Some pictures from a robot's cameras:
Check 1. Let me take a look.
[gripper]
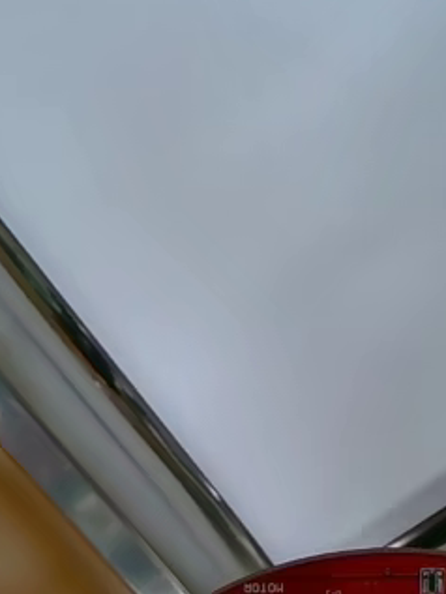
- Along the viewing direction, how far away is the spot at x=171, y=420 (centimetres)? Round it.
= 20
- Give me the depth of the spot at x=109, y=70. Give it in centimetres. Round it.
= 18
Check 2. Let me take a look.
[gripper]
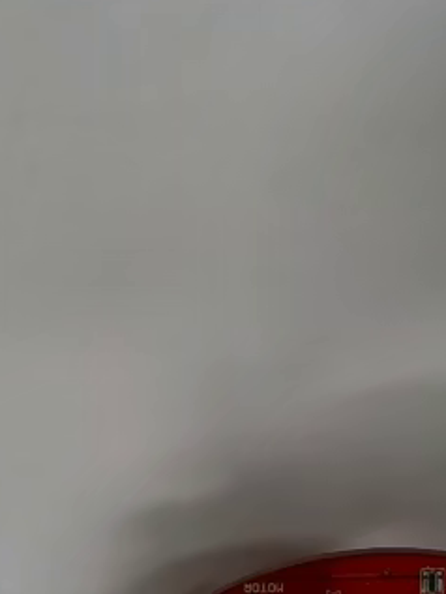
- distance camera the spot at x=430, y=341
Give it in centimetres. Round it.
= 12
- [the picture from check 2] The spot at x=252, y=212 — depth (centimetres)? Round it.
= 11
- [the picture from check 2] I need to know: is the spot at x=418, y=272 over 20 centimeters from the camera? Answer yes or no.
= no
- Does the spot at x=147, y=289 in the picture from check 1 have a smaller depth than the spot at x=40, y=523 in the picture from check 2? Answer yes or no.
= no
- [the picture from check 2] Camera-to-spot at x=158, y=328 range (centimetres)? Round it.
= 12
